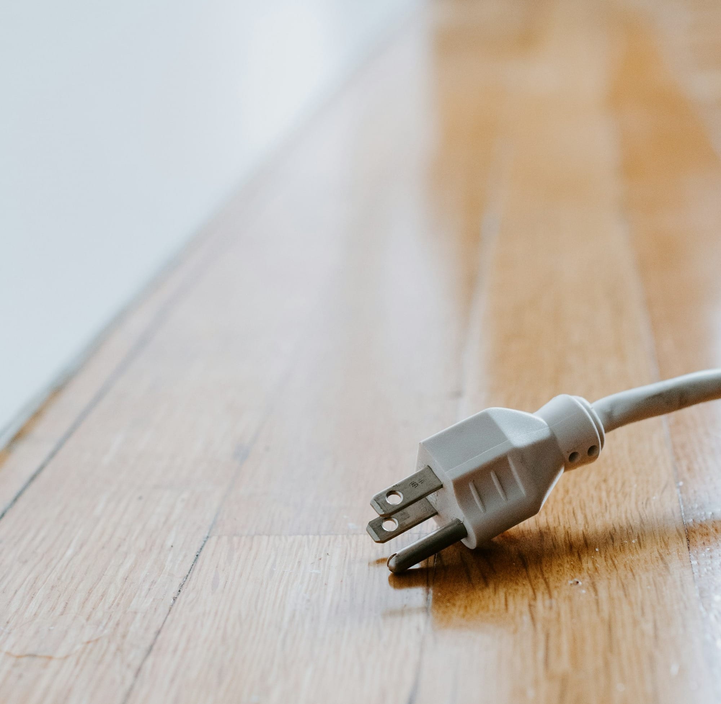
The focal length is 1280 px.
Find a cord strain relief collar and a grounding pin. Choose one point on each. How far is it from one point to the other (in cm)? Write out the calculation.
Cord strain relief collar: pixel (574, 429), depth ≈ 27.1 cm
Grounding pin: pixel (427, 546), depth ≈ 27.0 cm
Gap in the image plane ≈ 4.0 cm
Depth gap = 27.1 - 27.0 = 0.1 cm
Distance = sqrt(gap in the image plane^2 + depth gap^2) = sqrt(4.0^2 + 0.1^2) = 4.0 cm
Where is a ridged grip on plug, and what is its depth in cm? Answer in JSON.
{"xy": [507, 463], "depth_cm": 26.5}
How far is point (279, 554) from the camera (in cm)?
28.6
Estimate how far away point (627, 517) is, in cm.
28.8
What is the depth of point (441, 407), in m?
0.346
